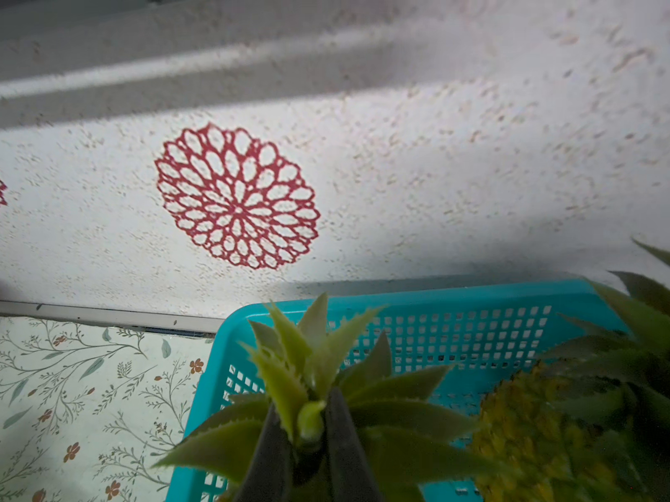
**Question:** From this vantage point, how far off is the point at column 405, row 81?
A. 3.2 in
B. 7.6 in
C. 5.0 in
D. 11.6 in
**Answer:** B.

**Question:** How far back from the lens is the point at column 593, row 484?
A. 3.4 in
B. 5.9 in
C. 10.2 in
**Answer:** B.

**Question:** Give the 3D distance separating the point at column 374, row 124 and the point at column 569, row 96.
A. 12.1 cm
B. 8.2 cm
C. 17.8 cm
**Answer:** A.

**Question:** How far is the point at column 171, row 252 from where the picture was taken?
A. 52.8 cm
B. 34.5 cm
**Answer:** B.

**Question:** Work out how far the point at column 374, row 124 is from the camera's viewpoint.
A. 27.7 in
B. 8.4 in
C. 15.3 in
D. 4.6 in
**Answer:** B.

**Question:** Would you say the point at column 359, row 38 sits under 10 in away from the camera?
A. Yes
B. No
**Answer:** A.

